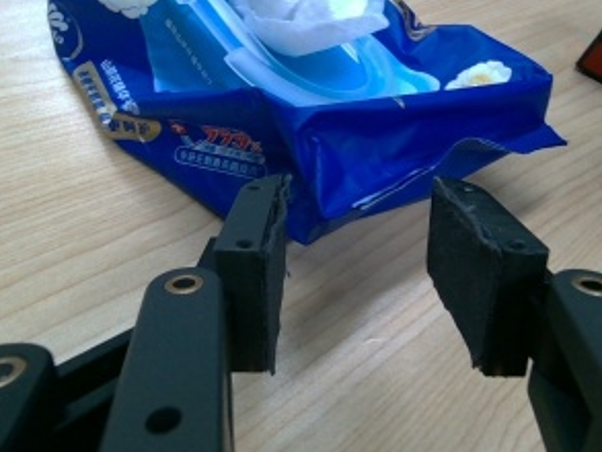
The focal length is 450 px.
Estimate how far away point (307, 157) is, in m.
0.110
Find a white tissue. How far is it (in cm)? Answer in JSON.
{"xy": [307, 3], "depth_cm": 14.8}
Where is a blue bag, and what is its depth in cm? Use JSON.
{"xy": [342, 118], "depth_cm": 10.8}
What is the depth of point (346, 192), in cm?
11.3
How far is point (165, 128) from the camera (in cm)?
14.2
